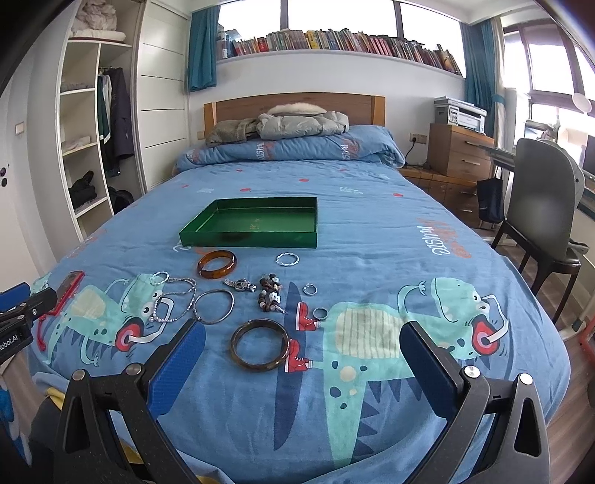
What's the length of the vector from the spot at column 278, row 167 to the spot at column 401, row 429? [inches] Answer: Approximately 47.9 in
Camera-to-spot at column 408, row 218 range? [inches] Answer: Approximately 23.0 in
Check whether the distance from the camera to the spot at column 314, row 267 is below 6 in. Answer: No
Can you tell if the spot at column 153, row 134 is more than 40 in away from the camera? Answer: Yes
How far away from the viewer does the spot at column 423, row 258 sit? [inches] Answer: Approximately 16.0 in
Can you see whether the spot at column 278, row 167 or the spot at column 401, row 429 is farther from the camera? Answer: The spot at column 278, row 167
From the camera, how far is the spot at column 226, row 395? [inches] Answer: Approximately 8.2 in
Quick check: how far is the spot at column 423, row 258 from the spot at column 226, row 395? [inches] Answer: Approximately 15.9 in
